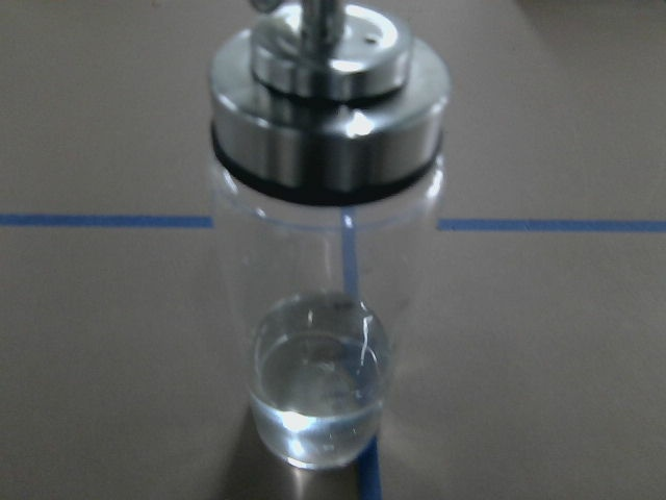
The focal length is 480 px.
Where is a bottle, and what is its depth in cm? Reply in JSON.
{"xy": [329, 96], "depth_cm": 12.2}
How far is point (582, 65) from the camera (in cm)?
45.9
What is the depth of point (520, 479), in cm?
20.7
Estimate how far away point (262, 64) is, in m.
0.122
